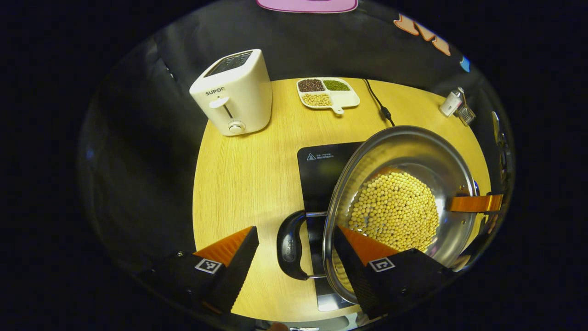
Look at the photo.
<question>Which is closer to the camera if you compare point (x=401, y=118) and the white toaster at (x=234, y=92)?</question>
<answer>white toaster at (x=234, y=92)</answer>
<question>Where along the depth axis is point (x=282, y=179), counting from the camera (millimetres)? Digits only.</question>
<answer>258</answer>
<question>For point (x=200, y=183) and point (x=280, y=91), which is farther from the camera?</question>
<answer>point (x=280, y=91)</answer>
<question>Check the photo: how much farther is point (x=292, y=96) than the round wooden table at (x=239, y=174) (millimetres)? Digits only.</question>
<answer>77</answer>
